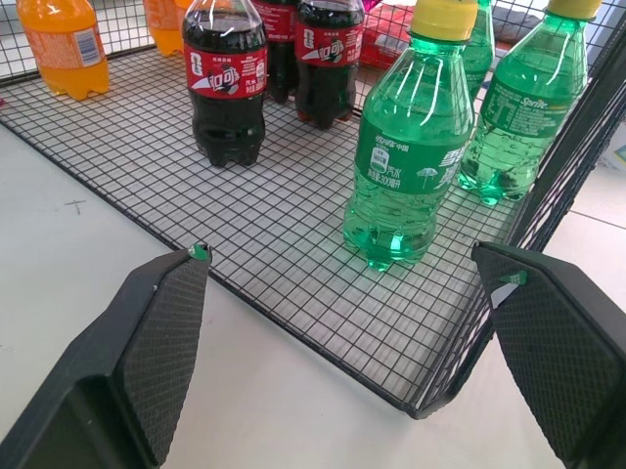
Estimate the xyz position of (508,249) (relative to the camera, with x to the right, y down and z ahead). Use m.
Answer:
(0.046, 0.004, 0.090)

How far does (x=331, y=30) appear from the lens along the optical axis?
0.325m

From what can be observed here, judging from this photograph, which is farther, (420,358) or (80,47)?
(80,47)

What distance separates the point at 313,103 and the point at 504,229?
206 mm

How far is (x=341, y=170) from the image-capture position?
0.359m

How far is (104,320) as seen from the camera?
0.066 metres

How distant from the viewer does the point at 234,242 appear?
0.276 meters

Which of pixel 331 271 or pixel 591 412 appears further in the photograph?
pixel 331 271

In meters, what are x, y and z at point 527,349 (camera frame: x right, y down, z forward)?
(0.045, 0.024, 0.079)

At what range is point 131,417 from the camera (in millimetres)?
61

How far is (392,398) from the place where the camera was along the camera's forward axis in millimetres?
206

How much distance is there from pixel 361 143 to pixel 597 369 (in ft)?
0.592

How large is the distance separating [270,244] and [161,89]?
271 mm

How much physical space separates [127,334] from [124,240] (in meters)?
0.227

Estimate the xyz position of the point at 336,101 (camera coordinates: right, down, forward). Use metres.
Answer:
(0.027, -0.129, 0.376)

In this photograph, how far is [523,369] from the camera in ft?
0.263

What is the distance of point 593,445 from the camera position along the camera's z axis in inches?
2.46

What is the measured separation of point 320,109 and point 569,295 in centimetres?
33.5

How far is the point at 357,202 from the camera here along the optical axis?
9.94 inches

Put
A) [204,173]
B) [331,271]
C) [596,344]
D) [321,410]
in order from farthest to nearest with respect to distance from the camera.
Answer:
[204,173] → [331,271] → [321,410] → [596,344]

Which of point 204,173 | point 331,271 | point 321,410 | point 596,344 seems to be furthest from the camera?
point 204,173

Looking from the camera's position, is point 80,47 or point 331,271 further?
point 80,47

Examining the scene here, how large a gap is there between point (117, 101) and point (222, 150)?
0.583 feet
